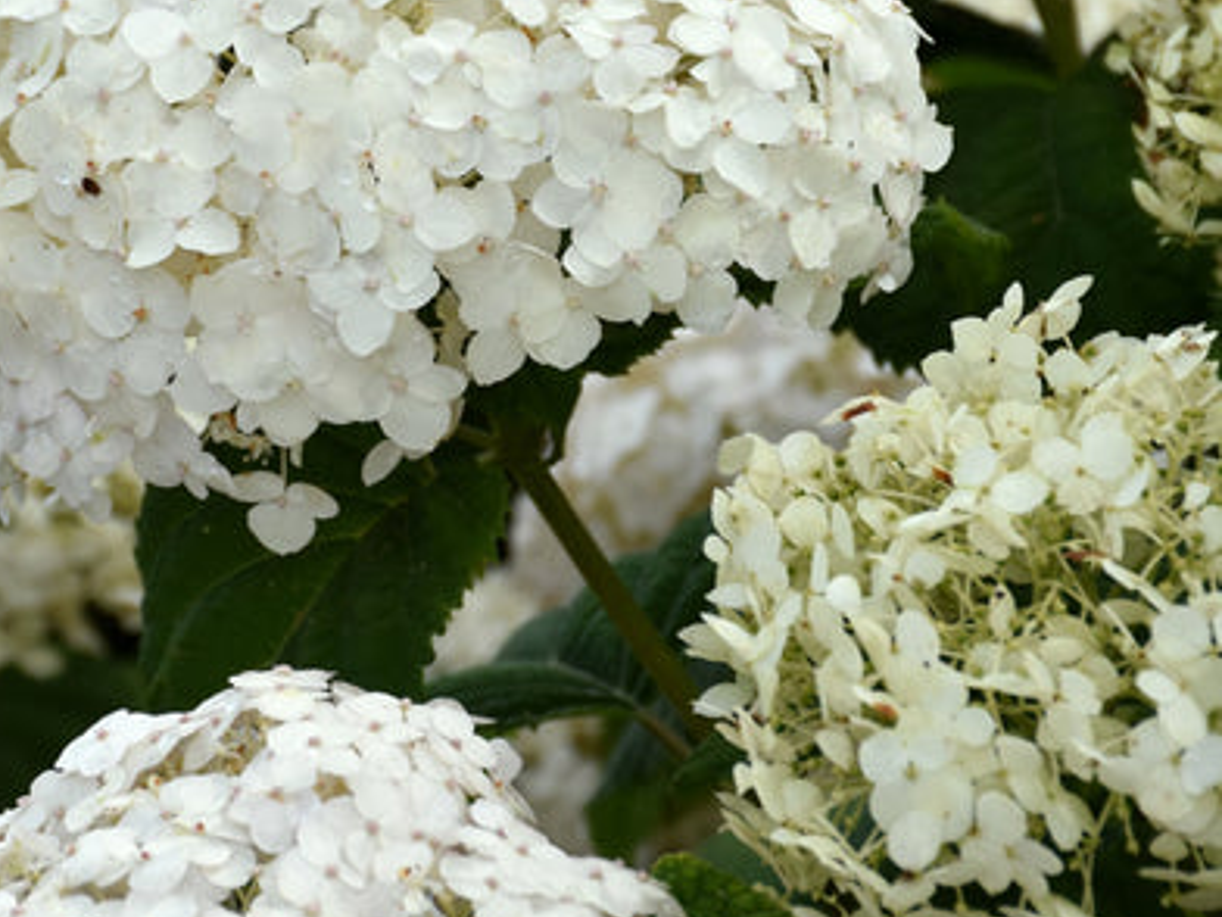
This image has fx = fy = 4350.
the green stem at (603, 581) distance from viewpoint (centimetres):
82.0
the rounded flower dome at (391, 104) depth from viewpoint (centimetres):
72.4
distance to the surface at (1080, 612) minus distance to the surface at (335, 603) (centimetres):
-11.2
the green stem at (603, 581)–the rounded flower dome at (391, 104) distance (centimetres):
13.7
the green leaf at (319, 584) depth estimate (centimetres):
81.4
